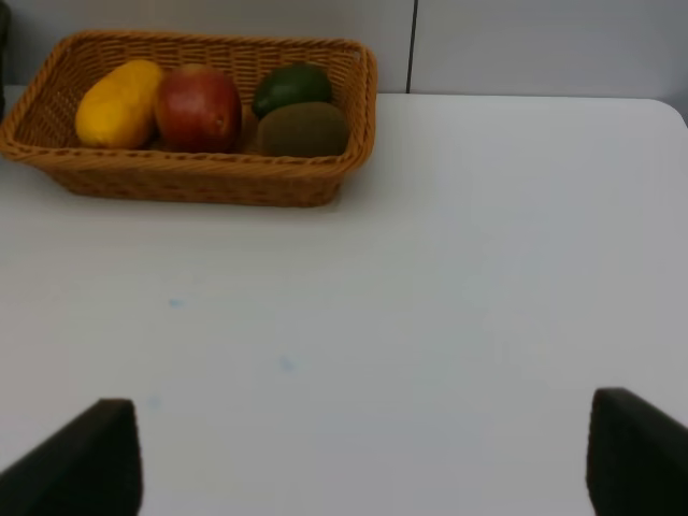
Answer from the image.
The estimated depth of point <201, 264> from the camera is 50.7 centimeters.
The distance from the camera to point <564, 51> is 64.2 centimeters.
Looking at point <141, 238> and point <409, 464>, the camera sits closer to point <409, 464>.
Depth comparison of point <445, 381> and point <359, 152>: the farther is point <359, 152>.
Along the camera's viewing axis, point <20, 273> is 49.9 centimeters out.
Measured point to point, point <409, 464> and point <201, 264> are 22.4 centimeters apart.
